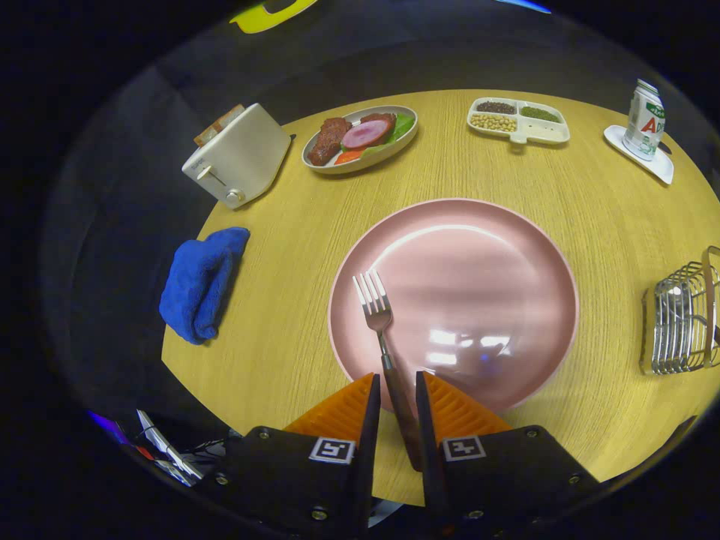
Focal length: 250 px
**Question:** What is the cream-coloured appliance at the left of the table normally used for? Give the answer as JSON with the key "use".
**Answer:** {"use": "toasting bread"}

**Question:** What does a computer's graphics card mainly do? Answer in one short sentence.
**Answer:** It processes and produces the images shown on the screen.

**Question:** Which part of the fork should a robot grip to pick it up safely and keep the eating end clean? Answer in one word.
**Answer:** Handle

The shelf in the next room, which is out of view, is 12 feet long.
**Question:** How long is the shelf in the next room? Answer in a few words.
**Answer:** 12 feet long

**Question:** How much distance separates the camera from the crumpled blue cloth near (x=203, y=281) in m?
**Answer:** 0.281 m.

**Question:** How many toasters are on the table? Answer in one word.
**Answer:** One

